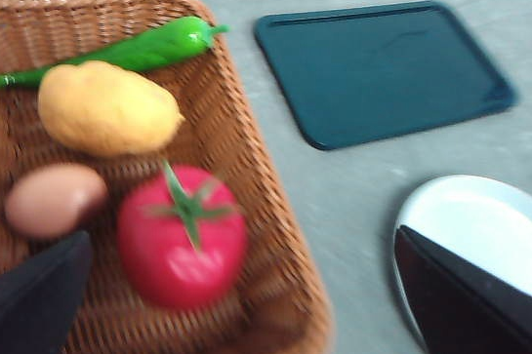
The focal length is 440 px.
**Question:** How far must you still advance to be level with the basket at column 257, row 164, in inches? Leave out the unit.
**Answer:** 6.6

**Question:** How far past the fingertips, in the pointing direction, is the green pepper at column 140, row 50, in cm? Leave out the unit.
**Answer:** 23.6

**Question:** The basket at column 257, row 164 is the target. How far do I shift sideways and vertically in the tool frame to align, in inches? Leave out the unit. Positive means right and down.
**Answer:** 0.3, 2.1

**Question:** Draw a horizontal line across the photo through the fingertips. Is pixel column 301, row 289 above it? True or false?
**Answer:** False.

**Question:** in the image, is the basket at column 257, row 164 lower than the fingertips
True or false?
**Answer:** False.

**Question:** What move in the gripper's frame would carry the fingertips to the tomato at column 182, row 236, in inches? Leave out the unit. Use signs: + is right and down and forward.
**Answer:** -1.4, 2.7, 4.1

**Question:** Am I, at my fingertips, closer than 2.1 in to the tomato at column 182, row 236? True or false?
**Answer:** False.

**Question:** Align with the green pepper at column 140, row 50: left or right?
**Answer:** left

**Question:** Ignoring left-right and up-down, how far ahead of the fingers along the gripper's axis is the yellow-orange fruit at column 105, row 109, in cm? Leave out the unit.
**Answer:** 17.1

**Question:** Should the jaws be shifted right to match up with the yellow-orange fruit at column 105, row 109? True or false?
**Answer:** False.

